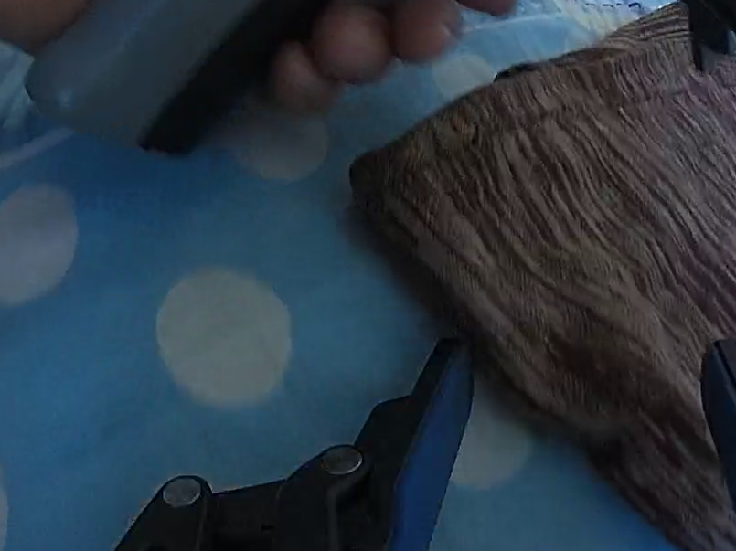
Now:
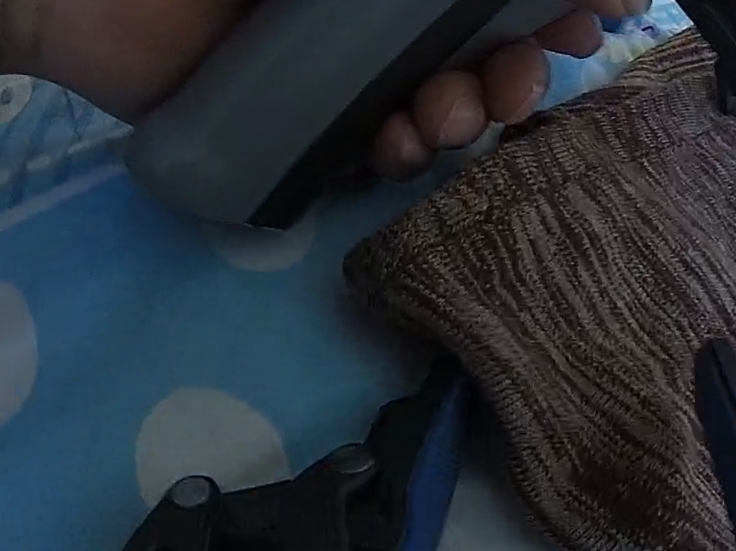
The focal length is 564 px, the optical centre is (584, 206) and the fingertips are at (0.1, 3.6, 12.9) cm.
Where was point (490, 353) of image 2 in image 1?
[464, 261]
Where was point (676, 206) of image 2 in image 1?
[648, 148]
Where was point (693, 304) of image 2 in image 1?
[660, 226]
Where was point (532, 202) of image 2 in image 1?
[512, 131]
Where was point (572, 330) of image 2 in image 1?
[546, 240]
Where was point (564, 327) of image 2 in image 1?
[539, 238]
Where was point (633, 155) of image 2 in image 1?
[610, 103]
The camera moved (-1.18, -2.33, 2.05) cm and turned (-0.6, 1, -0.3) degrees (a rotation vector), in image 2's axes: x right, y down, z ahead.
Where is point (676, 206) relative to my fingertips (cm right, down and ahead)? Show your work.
Match in image 1: (648, 148)
Lens distortion: small
Corrected for the turn = (648, 148) rotated by (0.6, -1, 0.3) degrees = (638, 142)
Disparity in y = 142 - 206 = -64 px
Pixels from centre = 142 - 206 = -64 px
Depth = (focal length × move down - pixels from centre × move ahead) / disparity = (564 × (-2.33) - (-64) × 2.05) / (-64) = (-1314.12 - (-131.2)) / (-64) = -1182.92 / (-64) = 18.5 cm
Right of the camera = (x - centre x) × depth / focal length = (676 - 584) × 18.5 / 564 = 3.0 cm
Down from the camera = (y - centre y) × depth / focal length = (206 - 206) × 18.5 / 564 = 0.0 cm
From the fingertips = (right, down, depth) - fingertips = (3.0, 0.0, 18.5) - (0.1, 3.6, 12.9) = (2.9, -3.6, 5.6) cm
Is that point where the fingertips would close? no
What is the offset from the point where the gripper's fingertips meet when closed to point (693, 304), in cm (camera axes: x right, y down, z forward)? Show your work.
Match in image 1: (660, 226)
Lens distortion: small
Corrected for the turn = (660, 226) rotated by (0.6, -1, 0.3) degrees = (650, 220)
Disparity in y = 220 - 304 = -84 px
Pixels from centre = 220 - 206 = 14 px
Depth = (focal length × move down - pixels from centre × move ahead) / disparity = (564 × (-2.33) - 14 × 2.05) / (-84) = (-1314.12 - 28.7) / (-84) = -1342.82 / (-84) = 16.0 cm
Right of the camera ≈ 3.2 cm
Down from the camera ≈ 2.9 cm
From the fingertips = (right, down, depth) - fingertips = (3.2, 2.9, 16.0) - (0.1, 3.6, 12.9) = (3.1, -0.7, 3.1) cm
Is that point where the fingertips would close? no
